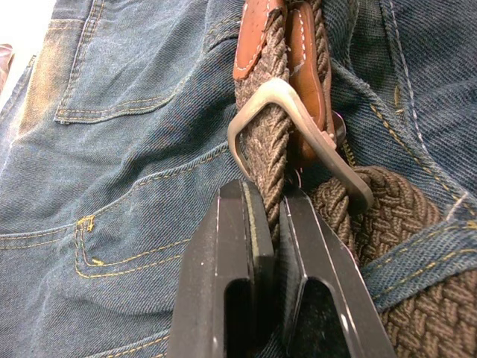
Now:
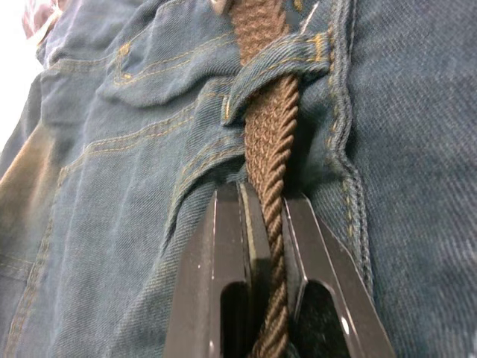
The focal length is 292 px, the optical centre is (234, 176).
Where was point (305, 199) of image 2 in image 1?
on the gripper
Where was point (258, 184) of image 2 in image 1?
moved
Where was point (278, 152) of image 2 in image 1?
moved
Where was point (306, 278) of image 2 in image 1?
on the gripper
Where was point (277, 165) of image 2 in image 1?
moved
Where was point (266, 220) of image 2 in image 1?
moved
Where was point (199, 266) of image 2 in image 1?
on the gripper
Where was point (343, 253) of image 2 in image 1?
on the gripper
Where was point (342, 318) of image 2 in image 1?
on the gripper
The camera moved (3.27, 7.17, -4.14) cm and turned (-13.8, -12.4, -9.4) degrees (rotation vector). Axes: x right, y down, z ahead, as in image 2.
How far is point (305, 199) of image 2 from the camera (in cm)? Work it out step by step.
Same point in image 1: it moves with the camera, so can't triangulate
Depth by eye ≈ 7.2 cm
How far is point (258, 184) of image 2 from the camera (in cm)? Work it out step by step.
Same point in image 1: it moved, so can't triangulate
Depth by eye ≈ 7.8 cm
